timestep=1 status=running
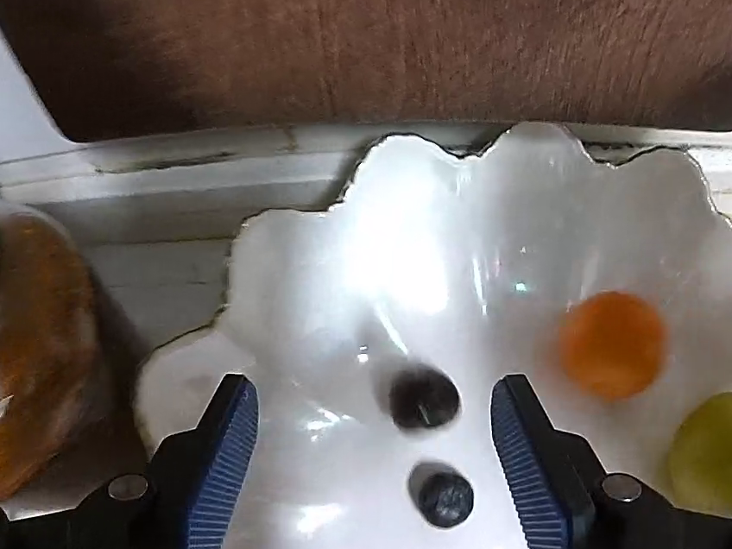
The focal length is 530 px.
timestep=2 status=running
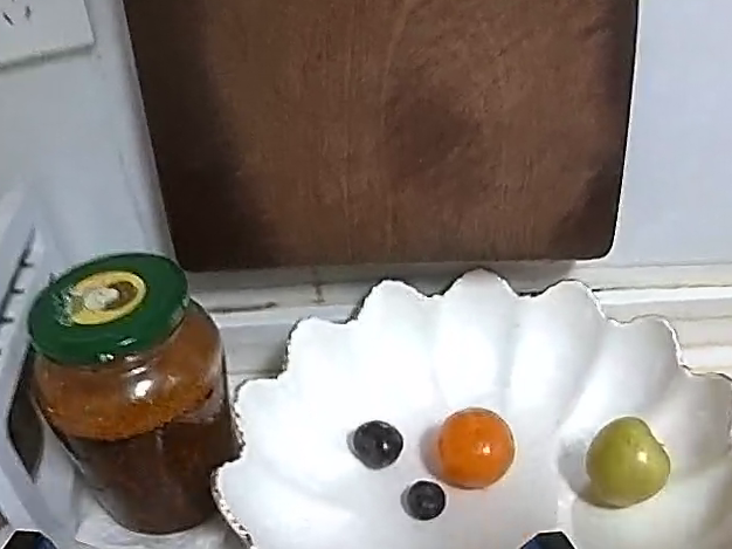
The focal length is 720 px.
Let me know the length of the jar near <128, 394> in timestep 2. 6.3 inches.
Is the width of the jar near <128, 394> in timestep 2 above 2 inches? Yes.
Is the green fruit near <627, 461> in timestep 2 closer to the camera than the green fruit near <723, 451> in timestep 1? No.
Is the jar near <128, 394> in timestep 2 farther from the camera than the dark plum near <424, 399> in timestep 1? Yes.
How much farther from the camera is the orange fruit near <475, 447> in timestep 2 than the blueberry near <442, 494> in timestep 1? 7.9 inches.
